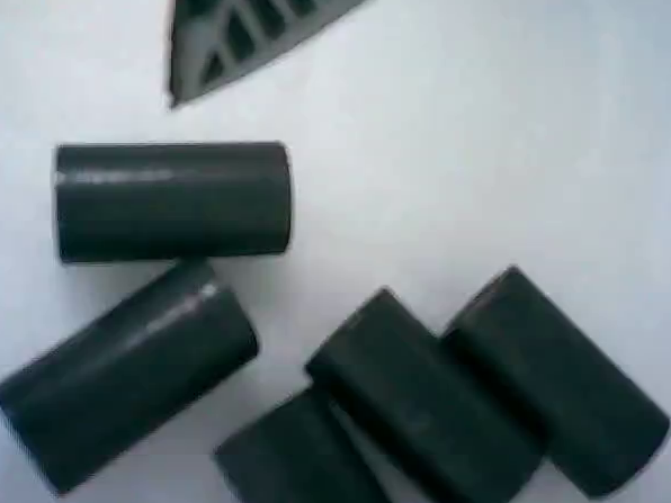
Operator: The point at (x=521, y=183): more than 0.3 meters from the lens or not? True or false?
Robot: False
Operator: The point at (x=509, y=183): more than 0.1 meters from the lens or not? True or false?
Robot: True
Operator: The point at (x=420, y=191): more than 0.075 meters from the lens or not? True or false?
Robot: True
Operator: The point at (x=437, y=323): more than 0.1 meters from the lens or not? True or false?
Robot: True
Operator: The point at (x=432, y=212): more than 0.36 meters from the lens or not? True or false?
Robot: False
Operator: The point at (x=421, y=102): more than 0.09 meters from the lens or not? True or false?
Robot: True
